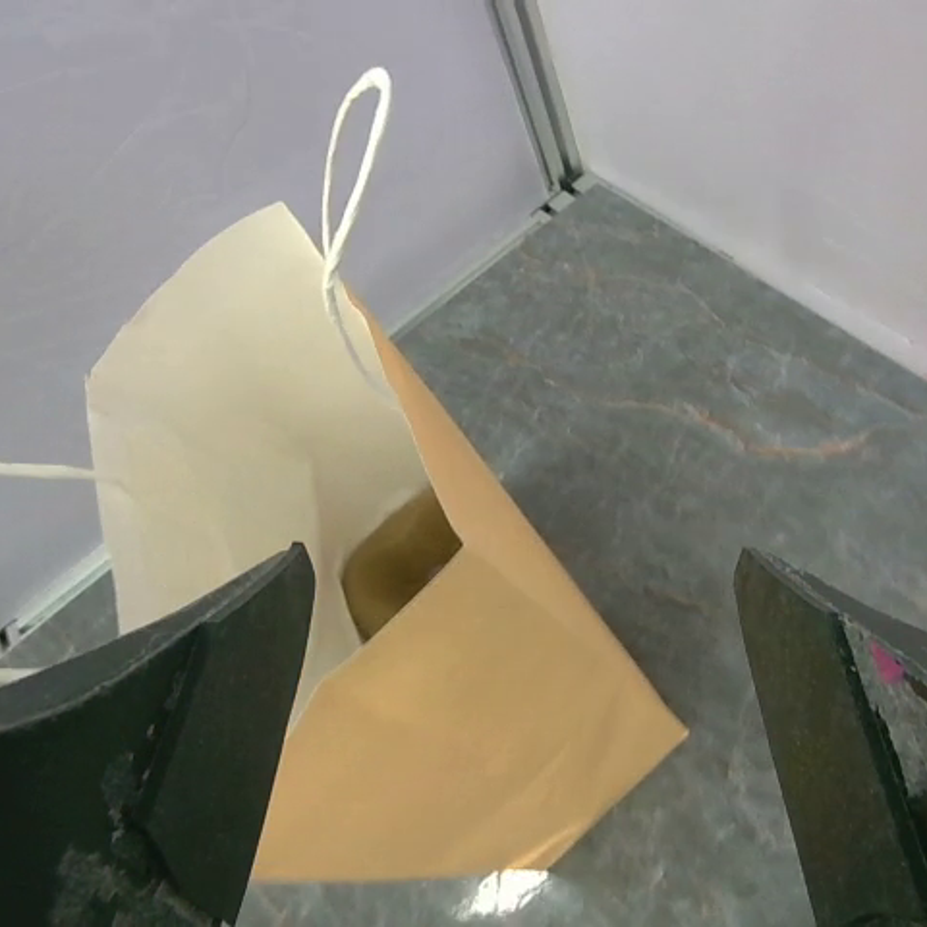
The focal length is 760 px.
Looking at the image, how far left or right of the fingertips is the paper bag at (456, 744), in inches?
left by 0.9 inches

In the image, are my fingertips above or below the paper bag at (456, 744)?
above

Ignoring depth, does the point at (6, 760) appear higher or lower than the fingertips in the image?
lower

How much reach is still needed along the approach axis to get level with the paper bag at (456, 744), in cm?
1.1 centimetres

